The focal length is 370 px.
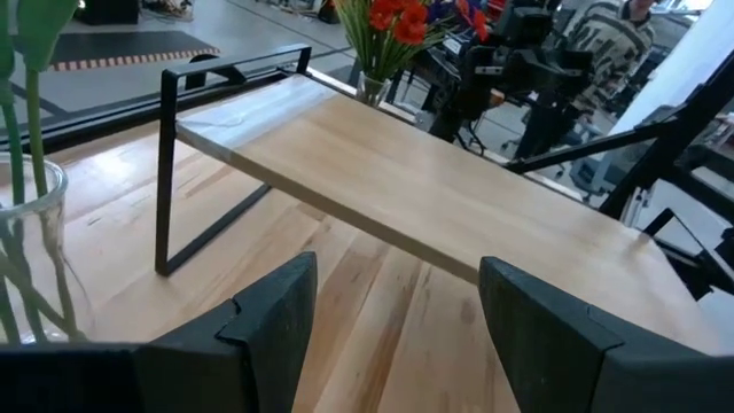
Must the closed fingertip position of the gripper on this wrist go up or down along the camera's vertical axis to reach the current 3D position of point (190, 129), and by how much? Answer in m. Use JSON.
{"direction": "up", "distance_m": 0.072}

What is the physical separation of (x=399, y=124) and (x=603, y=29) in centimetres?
47.3

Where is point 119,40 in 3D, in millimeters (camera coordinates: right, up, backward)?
(-1917, 1299, -2822)

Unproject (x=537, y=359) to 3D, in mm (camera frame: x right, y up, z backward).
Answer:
(35, -31, -77)

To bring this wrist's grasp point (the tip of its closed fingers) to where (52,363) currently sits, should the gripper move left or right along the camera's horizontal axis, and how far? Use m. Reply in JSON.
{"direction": "left", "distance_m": 0.040}

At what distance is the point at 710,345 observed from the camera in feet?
0.83

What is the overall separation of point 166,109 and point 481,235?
0.23 metres

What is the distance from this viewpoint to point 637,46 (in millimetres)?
621

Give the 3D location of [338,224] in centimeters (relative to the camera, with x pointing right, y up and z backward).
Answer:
(-3.8, -1.8, -47.0)

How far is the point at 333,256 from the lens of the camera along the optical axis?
0.42 metres

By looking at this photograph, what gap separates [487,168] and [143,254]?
0.34 metres

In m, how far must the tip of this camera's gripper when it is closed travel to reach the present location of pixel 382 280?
0.31

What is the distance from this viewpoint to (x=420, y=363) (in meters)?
0.34

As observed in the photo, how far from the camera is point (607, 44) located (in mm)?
618

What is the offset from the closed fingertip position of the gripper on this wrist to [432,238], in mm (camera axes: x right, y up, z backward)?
(31, 1, -130)

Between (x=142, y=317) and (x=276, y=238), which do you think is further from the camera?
(x=276, y=238)

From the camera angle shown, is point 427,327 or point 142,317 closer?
point 142,317

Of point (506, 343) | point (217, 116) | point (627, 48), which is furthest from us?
point (627, 48)

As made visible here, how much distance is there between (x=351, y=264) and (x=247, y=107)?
203 mm

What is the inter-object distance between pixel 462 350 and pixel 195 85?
612mm

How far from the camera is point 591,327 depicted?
0.214ft

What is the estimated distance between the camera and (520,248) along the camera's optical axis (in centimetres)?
26.9

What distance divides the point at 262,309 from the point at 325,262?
338 mm

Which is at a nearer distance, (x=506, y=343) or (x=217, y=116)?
(x=506, y=343)

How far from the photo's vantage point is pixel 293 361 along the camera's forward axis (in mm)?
84

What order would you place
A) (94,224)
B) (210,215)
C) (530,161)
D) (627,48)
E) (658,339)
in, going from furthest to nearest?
(530,161) → (627,48) → (210,215) → (94,224) → (658,339)

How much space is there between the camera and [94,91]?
2.14 m
